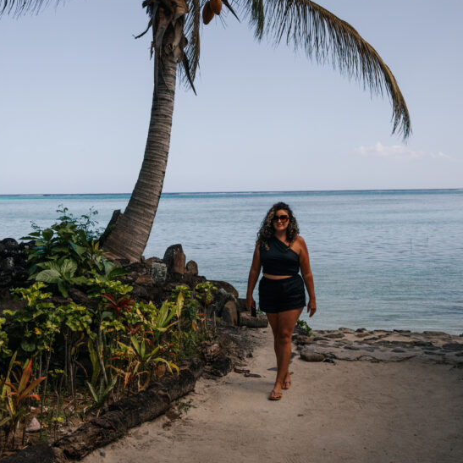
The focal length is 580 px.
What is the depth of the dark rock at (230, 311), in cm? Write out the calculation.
Endpoints: (230, 299), (230, 326)
Real size ≈ 36.2 cm
Size in the image = 326 − 299 = 27 px
Distance = focal length × real size / size in the image = 580 × 36.2 / 27 = 777.6 cm
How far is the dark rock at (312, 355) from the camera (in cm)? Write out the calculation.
Endpoints: (299, 353), (325, 358)
Real size ≈ 27.9 cm
Size in the image = √((325 − 299)² + (358 − 353)²) = 26 px
Distance = focal length × real size / size in the image = 580 × 27.9 / 26 = 622.4 cm
